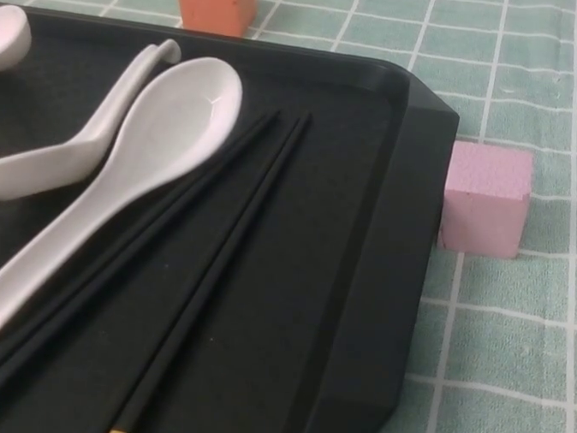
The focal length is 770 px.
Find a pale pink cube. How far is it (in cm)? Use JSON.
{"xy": [486, 196], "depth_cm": 32.4}
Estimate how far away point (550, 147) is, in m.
0.41
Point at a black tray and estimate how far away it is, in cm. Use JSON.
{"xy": [358, 269], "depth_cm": 29.4}
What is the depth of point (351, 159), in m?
0.39
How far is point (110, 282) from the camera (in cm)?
31.2
